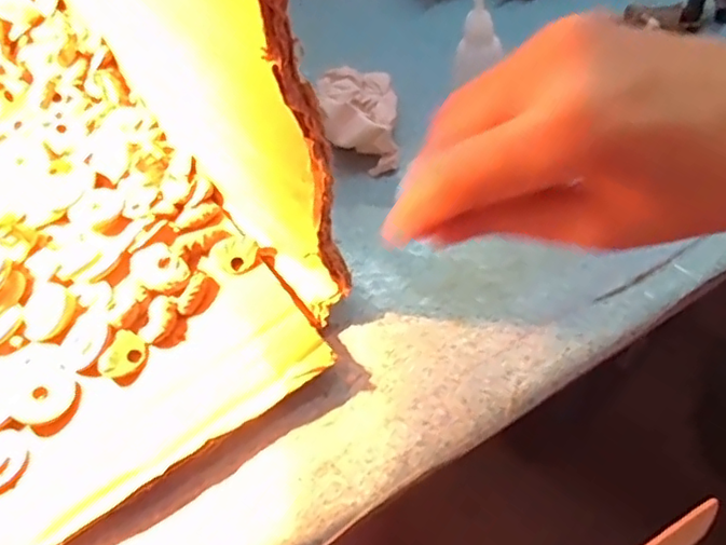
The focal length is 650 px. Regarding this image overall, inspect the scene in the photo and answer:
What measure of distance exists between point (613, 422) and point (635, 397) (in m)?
0.043

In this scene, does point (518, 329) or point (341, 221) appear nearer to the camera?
point (518, 329)

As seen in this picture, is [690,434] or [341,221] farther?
[690,434]

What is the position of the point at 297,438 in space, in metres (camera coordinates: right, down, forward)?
(-0.029, 0.072, 0.288)

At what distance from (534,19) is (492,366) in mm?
296

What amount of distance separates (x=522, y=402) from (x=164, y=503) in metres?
0.157

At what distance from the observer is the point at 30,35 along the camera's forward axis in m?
0.441

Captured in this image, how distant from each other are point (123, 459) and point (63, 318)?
8.0cm

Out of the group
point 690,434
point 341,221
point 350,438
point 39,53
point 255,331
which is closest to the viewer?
point 350,438

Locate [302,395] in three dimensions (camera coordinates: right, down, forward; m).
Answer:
(-0.027, 0.055, 0.296)

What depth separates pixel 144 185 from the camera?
1.208 ft

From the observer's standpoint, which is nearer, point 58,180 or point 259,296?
point 259,296

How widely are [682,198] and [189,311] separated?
230 mm

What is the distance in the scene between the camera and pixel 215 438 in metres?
0.278

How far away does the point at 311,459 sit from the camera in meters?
0.281

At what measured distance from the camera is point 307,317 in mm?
312

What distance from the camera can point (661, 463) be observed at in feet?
2.330

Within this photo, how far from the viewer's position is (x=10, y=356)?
12.23 inches

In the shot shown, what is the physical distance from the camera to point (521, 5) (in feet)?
1.534

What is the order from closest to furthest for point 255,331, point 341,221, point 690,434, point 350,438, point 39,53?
point 350,438, point 255,331, point 341,221, point 39,53, point 690,434

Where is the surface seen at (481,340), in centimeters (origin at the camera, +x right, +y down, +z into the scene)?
(5.5, 3.2, 30.3)

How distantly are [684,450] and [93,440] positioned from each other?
62.4 cm

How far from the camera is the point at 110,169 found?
38.3 centimetres
